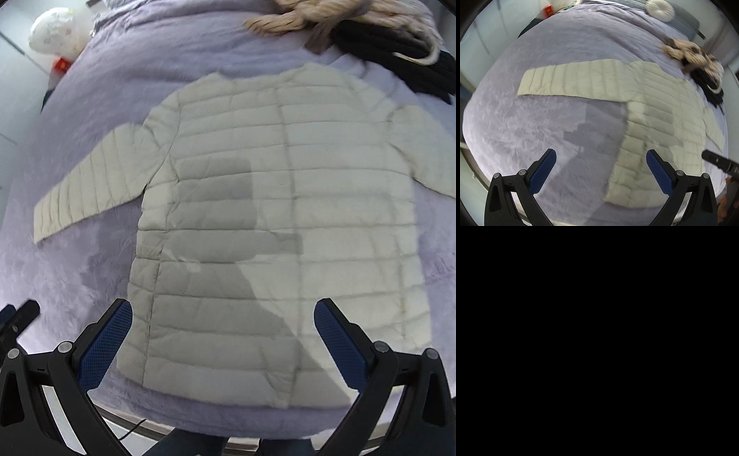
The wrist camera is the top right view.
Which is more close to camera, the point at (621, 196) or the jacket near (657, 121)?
point at (621, 196)

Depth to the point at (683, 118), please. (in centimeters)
30.6

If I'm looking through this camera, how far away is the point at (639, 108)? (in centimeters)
29.6

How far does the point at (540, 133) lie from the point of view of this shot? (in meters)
0.241

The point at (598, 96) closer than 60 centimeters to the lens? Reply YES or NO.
YES

